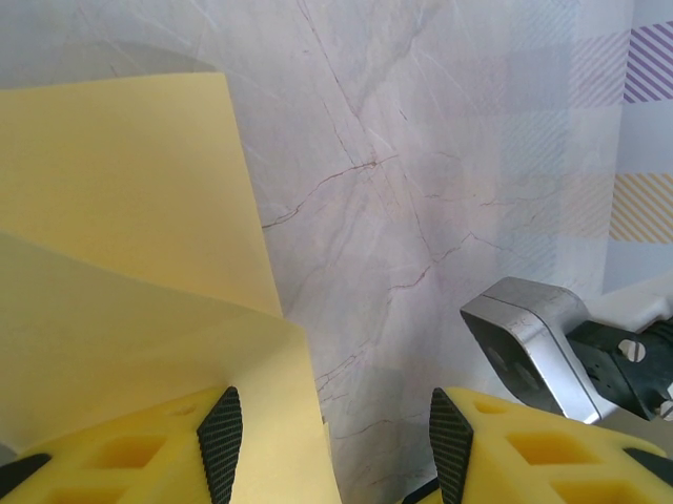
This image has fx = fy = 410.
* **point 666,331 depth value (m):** 0.11
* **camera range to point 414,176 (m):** 0.15
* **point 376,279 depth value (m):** 0.14
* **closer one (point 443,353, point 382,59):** point 382,59
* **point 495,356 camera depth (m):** 0.14
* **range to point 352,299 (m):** 0.13
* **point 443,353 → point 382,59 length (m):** 0.13
